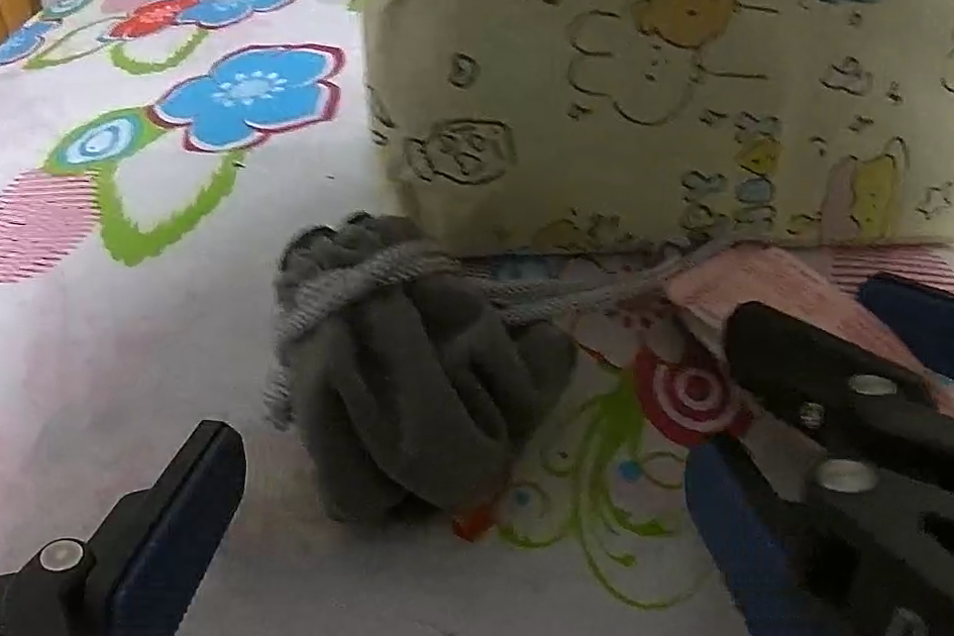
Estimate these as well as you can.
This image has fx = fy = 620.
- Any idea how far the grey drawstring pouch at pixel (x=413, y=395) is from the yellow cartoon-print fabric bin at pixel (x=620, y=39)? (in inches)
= 3.2
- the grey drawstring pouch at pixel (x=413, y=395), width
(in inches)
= 2.1
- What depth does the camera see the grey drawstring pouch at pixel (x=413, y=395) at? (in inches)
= 4.1
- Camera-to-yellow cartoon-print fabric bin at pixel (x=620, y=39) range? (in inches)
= 4.7
